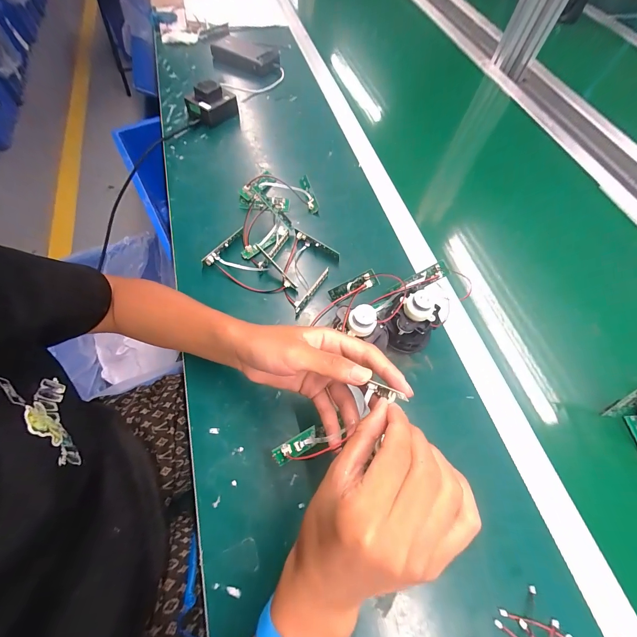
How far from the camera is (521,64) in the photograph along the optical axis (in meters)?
0.743

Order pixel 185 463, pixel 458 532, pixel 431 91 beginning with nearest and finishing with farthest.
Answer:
pixel 458 532, pixel 185 463, pixel 431 91

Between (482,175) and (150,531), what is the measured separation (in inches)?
50.99

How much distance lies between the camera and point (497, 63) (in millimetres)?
734

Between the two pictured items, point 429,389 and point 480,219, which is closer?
point 429,389

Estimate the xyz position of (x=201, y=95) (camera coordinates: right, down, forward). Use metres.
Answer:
(-0.218, -0.414, 0.554)

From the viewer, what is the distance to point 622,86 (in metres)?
1.196

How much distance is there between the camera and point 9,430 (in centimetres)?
21.3

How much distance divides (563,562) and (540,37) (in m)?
1.017

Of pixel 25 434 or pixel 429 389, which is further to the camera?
pixel 429 389

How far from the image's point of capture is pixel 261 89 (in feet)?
2.074

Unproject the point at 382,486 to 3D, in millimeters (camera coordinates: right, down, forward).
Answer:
(37, 97, 171)

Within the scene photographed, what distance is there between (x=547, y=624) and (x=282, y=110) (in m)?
0.845

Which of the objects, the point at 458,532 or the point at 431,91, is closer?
the point at 458,532

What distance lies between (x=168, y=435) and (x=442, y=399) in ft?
1.373

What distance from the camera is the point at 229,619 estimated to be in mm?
265

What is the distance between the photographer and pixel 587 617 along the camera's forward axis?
283 millimetres

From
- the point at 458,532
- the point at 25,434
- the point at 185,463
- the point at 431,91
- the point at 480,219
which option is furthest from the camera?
the point at 480,219

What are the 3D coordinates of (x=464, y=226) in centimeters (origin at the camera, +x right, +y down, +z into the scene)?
(61.0, -38.2, 125.1)

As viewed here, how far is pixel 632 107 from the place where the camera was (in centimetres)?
129.0

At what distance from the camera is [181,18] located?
76.2 cm

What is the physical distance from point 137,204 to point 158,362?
0.857 metres

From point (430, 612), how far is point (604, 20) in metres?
1.522
